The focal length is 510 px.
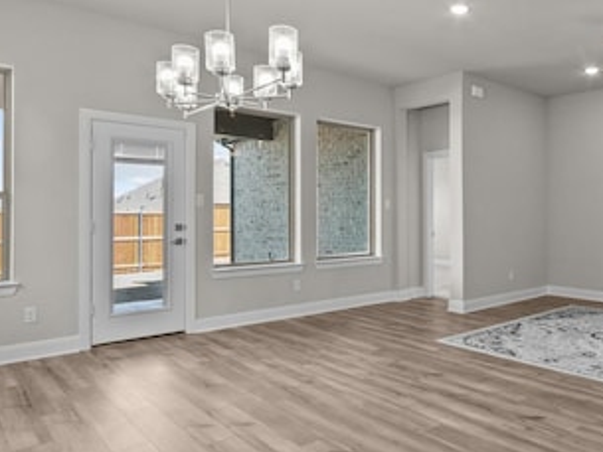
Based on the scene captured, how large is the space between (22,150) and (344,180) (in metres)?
3.46

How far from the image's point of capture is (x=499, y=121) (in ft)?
21.2

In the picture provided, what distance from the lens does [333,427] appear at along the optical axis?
2.97 meters

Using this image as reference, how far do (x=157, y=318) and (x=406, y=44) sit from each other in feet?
12.3

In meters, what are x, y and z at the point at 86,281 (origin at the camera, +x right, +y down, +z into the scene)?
(-1.80, 0.48, 5.13)

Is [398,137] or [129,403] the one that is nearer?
[129,403]

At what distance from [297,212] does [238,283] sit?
43.7 inches

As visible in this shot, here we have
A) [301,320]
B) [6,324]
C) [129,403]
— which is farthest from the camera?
[301,320]

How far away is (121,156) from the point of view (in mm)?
5301

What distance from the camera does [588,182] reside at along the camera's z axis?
6.49 metres

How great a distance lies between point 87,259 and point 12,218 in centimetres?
64

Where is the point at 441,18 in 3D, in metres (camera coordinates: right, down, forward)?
(1.31, -1.93, 4.48)

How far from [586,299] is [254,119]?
5071 millimetres

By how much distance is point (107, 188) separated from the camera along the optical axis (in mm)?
5235

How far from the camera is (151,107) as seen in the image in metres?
5.41

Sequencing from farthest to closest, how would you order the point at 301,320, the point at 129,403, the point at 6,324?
the point at 301,320, the point at 6,324, the point at 129,403

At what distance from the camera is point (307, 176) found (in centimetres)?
637

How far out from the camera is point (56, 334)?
5.04 metres

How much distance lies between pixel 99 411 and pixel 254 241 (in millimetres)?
2938

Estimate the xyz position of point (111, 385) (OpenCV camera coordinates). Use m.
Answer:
(-1.26, 1.13, 4.08)

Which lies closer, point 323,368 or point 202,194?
point 323,368

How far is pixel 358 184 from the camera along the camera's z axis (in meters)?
6.99
